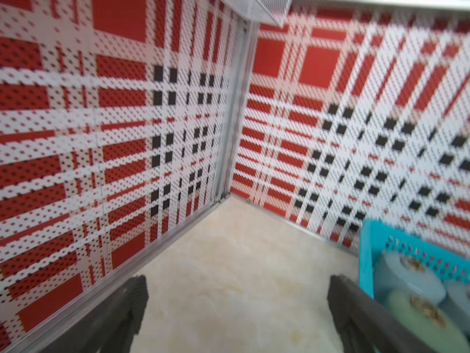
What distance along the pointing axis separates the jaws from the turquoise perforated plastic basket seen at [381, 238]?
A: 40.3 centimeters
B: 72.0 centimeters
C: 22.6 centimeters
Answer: C: 22.6 centimeters
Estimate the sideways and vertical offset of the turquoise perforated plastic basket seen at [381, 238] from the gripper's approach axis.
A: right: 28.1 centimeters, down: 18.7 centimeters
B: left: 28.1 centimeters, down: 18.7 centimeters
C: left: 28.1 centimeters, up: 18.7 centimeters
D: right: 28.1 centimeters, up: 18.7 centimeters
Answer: A: right: 28.1 centimeters, down: 18.7 centimeters
